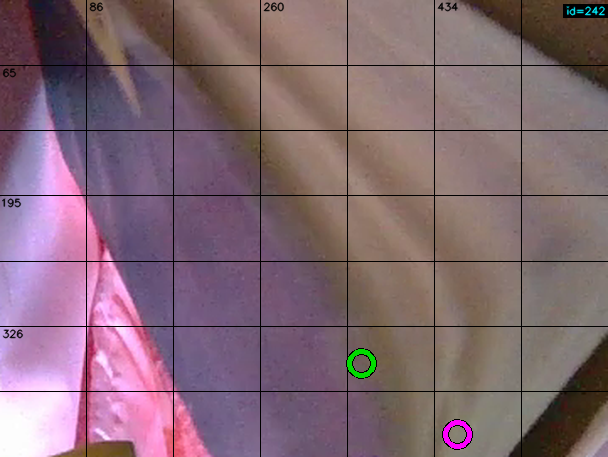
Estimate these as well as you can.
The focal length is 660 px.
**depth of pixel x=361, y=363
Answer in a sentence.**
Pixel x=361, y=363 sits about 75 mm away.

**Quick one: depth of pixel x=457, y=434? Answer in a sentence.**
I'd estimate 67 mm.

